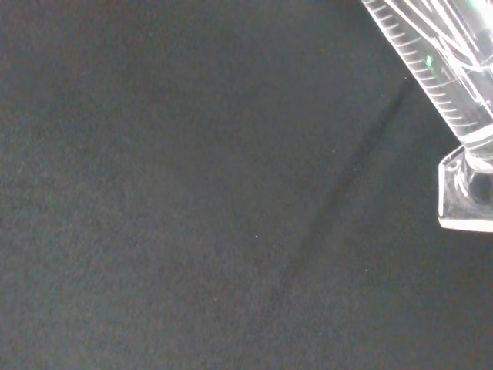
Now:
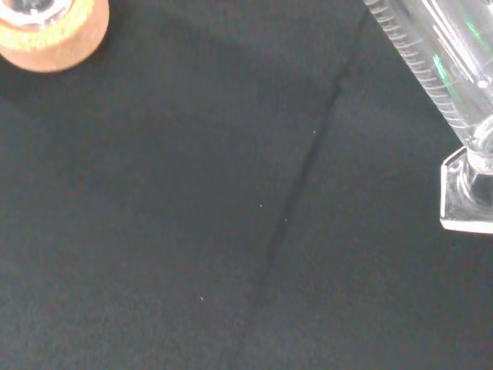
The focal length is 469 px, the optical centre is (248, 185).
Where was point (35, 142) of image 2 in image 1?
[92, 28]
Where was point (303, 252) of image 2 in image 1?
[367, 205]
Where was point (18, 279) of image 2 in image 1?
[63, 187]
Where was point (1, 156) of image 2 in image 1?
[50, 38]
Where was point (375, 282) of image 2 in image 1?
[430, 245]
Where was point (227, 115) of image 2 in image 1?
[316, 37]
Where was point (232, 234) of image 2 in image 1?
[298, 175]
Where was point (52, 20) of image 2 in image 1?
out of view
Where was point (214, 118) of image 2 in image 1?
[301, 38]
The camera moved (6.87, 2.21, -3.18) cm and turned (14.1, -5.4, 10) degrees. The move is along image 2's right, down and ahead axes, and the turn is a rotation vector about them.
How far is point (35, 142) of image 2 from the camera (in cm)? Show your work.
Match in image 1: (92, 28)
Lens distortion: small
With the camera's turn undone = (92, 28) rotated by (-14.1, 5.4, -10) degrees = (132, 174)
Parallax in x = 132 − 35 = 97 px
Pixels from centre = 132 − 248 = -116 px
Depth = (focal length × move right − pixels from centre × move ahead) / parallax = (469 × 6.87 − (-116) × (-3.18)) / 97 = (3222.03 − 368.88) / 97 = 2853.15 / 97 = 29.4 cm
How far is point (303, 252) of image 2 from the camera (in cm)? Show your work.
Match in image 1: (367, 205)
Lens distortion: small
With the camera's turn undone = (367, 205) rotated by (-14.1, 5.4, -10) degrees = (433, 299)
Parallax in x = 433 − 303 = 130 px
Pixels from centre = 433 − 248 = 185 px
Depth = (focal length × move right − pixels from centre × move ahead) / parallax = (469 × 6.87 − 185 × (-3.18)) / 130 = (3222.03 − (-588.3)) / 130 = 3810.33 / 130 = 29.3 cm
